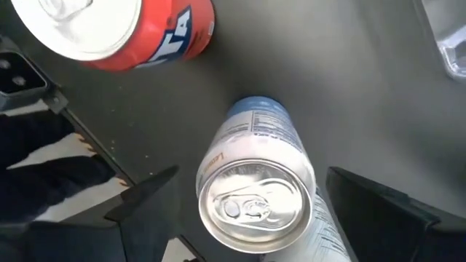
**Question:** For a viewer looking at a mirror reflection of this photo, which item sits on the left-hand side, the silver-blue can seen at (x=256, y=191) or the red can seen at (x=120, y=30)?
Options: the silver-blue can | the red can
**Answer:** the silver-blue can

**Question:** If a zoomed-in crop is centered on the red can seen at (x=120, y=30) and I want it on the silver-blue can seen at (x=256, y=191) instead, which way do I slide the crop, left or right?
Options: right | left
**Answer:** right

